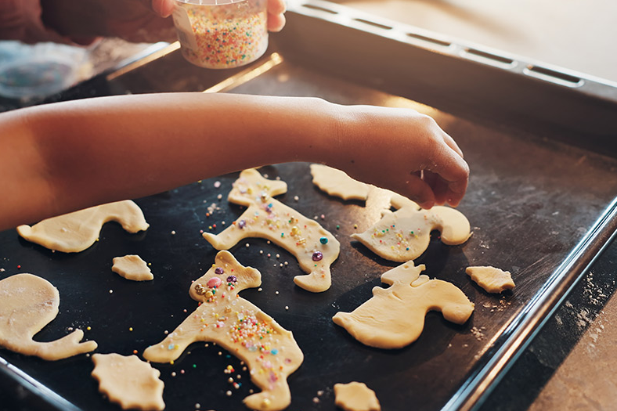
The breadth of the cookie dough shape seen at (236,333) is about 8.0 cm.
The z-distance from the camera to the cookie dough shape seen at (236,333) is 48.9 cm.
